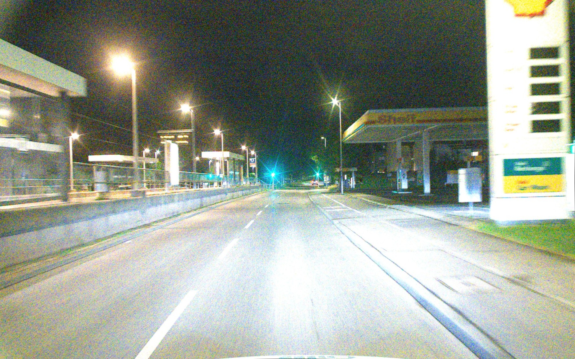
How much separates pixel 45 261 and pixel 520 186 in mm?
10281

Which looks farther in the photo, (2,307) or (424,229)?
(424,229)

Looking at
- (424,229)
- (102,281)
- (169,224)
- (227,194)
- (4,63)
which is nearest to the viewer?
(102,281)

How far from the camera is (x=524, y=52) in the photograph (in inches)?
442

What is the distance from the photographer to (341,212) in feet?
70.7

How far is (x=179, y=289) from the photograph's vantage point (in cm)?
690

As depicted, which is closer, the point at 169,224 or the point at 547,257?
the point at 547,257

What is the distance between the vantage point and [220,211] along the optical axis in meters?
25.6

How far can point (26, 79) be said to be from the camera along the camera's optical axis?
30.3 ft

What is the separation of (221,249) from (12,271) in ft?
13.9

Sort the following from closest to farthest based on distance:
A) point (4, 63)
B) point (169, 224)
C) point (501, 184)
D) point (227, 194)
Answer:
point (4, 63) → point (501, 184) → point (169, 224) → point (227, 194)

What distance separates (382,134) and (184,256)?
31339 millimetres

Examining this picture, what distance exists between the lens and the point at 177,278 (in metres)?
7.71

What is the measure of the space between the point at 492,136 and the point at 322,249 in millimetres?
4818

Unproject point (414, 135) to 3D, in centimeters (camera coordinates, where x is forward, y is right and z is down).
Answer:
(4010, 1018, -322)

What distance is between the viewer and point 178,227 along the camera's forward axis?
16.9 m

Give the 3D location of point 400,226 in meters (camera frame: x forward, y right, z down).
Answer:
(13.76, 3.08, 1.34)

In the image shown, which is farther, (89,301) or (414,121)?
(414,121)

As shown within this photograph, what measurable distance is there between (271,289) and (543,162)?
7706 mm

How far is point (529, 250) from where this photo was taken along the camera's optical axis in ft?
27.9

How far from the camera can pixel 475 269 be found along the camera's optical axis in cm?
717

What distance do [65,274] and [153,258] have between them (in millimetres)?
1843

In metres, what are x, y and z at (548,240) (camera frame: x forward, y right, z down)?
(9.18, 4.86, 1.15)
